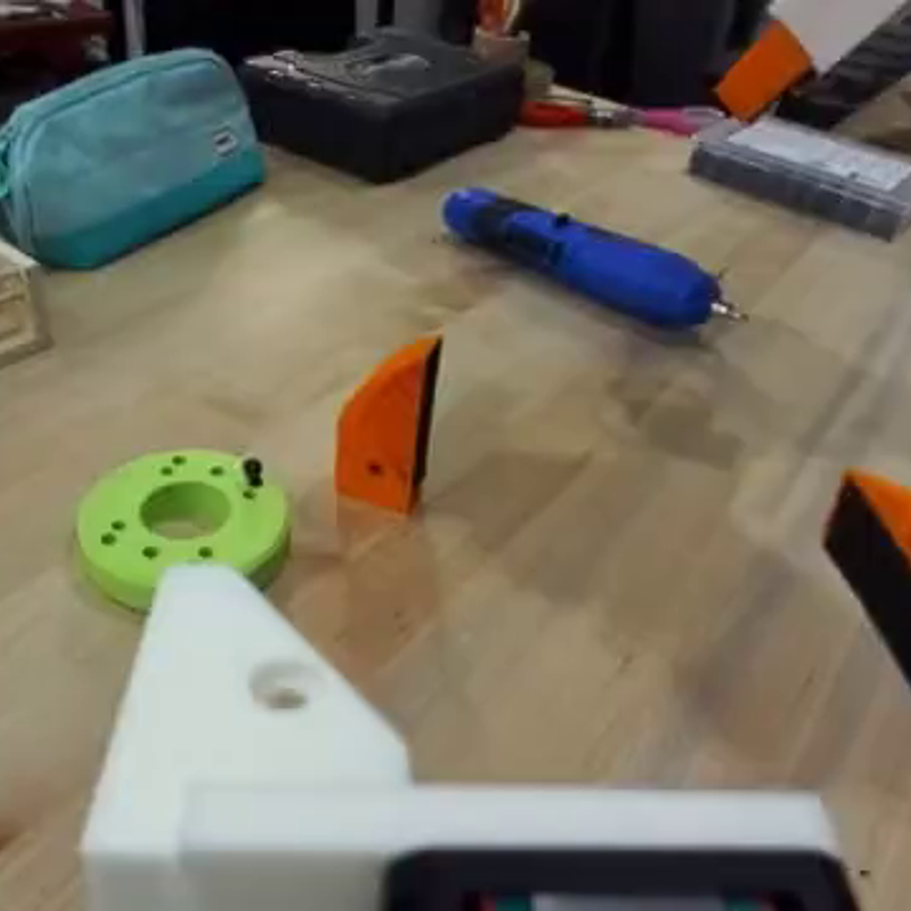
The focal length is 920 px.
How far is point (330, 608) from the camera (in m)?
0.383
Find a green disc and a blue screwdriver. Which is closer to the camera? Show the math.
Green disc: pixel (175, 509), depth: about 41.0 cm
Blue screwdriver: pixel (636, 277), depth: about 58.7 cm
Comparison: 41.0 < 58.7
Closer: green disc
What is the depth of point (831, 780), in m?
0.341
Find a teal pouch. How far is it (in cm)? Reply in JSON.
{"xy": [125, 153], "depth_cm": 60.2}
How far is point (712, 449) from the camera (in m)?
0.504
